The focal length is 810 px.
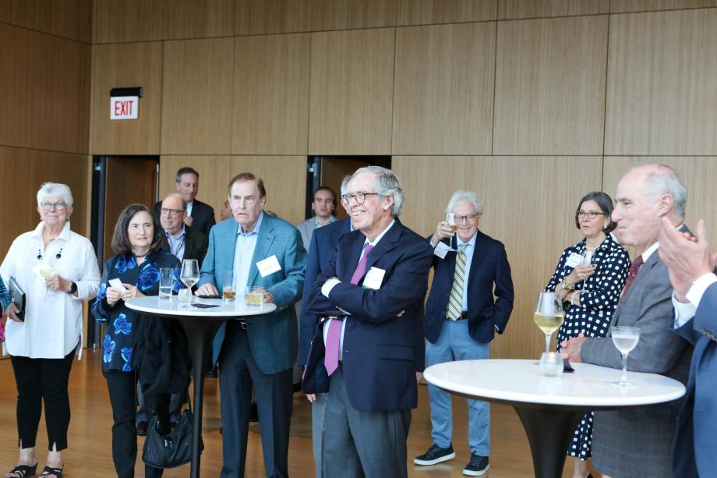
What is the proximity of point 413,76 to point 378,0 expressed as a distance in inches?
34.2

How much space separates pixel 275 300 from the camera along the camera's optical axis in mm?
3971

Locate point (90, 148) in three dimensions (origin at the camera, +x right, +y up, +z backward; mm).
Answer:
(-3082, 1041, -9375)

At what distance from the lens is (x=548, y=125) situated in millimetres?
7312

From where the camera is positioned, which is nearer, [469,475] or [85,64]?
[469,475]

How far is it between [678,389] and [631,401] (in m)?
0.26

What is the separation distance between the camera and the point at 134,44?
30.0ft

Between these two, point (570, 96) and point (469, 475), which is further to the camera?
point (570, 96)

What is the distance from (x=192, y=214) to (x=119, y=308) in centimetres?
315

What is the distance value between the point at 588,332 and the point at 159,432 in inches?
91.5

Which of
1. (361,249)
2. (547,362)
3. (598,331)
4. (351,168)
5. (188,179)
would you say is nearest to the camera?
(547,362)

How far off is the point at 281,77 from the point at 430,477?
193 inches

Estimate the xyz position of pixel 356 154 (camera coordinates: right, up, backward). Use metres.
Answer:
(-0.02, 0.84, -8.09)

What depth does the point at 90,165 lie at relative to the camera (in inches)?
369

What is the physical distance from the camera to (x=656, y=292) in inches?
99.3

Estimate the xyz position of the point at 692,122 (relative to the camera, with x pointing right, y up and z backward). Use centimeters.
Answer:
(280, 98, -684)

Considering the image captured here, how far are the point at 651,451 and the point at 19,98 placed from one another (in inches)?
306

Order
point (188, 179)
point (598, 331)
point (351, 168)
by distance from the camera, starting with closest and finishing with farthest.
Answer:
point (598, 331), point (188, 179), point (351, 168)

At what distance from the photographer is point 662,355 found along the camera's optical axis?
2504 mm

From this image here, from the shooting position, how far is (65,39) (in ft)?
29.6

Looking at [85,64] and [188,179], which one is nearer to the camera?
[188,179]

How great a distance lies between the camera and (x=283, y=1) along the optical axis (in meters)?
8.42

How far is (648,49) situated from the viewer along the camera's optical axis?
697 cm
